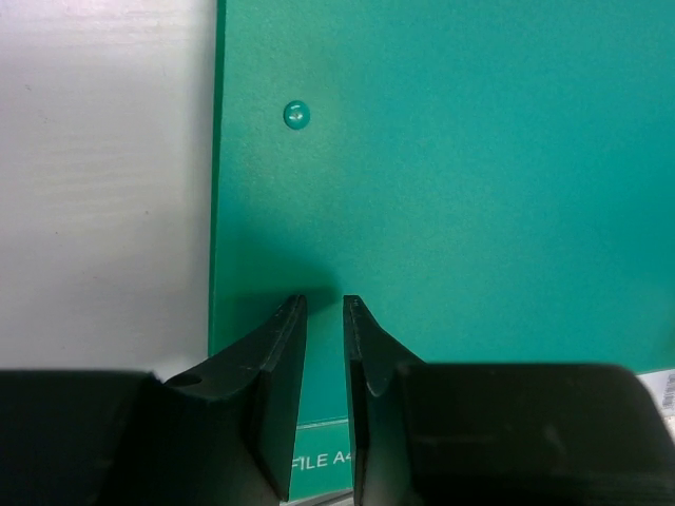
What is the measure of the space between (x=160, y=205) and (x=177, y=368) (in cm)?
6.6

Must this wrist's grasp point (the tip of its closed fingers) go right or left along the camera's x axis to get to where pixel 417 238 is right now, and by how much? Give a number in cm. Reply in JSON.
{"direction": "right", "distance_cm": 3.6}

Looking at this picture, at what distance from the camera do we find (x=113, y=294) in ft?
0.457

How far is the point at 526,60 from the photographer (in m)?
0.148

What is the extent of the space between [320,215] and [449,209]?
53 mm

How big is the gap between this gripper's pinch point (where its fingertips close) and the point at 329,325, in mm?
19

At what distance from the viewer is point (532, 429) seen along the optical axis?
1.22 inches

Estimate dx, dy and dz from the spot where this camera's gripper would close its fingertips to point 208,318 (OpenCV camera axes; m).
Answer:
(-0.043, 0.006, 0.003)

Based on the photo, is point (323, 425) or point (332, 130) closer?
point (332, 130)

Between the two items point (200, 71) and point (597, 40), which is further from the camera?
point (597, 40)

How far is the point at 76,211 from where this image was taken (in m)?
0.125

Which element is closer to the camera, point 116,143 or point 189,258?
point 116,143

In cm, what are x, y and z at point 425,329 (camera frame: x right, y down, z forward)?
(3.8, 3.2, 18.3)

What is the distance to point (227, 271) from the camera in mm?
142

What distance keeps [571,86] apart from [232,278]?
14.8 centimetres

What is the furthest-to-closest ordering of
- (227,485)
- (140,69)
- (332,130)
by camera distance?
(332,130)
(140,69)
(227,485)

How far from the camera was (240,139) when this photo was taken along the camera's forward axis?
0.127m

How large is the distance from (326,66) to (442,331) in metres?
0.122

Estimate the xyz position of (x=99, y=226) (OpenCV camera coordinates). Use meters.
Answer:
(-0.076, -0.010, 0.129)

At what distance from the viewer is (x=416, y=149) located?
0.148 m

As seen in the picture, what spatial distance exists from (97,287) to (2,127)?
5.3cm

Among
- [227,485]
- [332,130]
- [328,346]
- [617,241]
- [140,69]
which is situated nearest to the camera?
[227,485]

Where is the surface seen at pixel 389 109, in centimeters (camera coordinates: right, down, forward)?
(1.7, -5.1, 13.9)

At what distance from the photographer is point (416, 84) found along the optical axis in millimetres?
139

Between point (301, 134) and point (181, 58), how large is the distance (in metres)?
0.040

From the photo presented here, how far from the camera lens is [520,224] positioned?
17.7cm

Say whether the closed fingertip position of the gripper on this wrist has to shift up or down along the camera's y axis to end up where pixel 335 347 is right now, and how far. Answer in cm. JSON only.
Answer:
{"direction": "down", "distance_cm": 2.0}
